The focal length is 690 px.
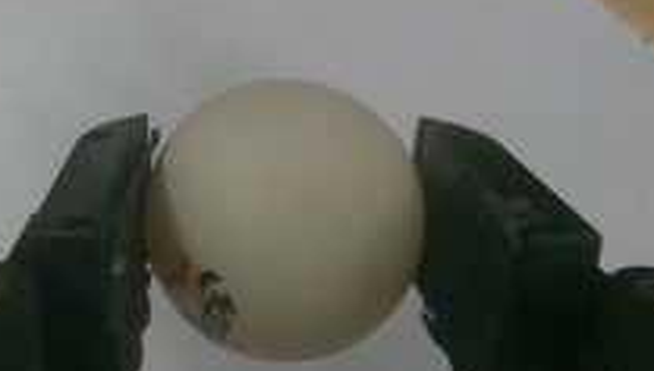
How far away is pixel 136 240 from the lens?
0.286ft

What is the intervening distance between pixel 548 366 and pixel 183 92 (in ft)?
0.673

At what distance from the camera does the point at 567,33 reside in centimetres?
31.8

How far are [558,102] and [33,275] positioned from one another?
0.875ft

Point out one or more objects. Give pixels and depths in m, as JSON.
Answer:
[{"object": "cream ping-pong ball", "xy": [287, 224], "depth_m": 0.083}]

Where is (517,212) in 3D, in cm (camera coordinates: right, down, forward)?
(2.0, 0.3, 8.0)

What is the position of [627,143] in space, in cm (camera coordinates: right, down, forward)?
(11.9, -1.8, 30.0)

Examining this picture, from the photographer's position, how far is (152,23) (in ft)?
0.889

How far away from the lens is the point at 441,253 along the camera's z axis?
9.3cm

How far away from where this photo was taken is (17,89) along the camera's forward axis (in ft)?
0.804

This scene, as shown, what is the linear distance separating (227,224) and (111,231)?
15 mm

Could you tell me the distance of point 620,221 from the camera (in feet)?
0.929

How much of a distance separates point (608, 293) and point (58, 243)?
56 millimetres

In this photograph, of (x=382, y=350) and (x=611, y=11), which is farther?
(x=611, y=11)

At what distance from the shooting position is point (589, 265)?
7.7 cm

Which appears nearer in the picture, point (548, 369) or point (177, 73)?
point (548, 369)

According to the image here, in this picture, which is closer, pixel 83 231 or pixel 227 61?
pixel 83 231

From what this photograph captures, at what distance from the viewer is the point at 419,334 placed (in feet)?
0.804
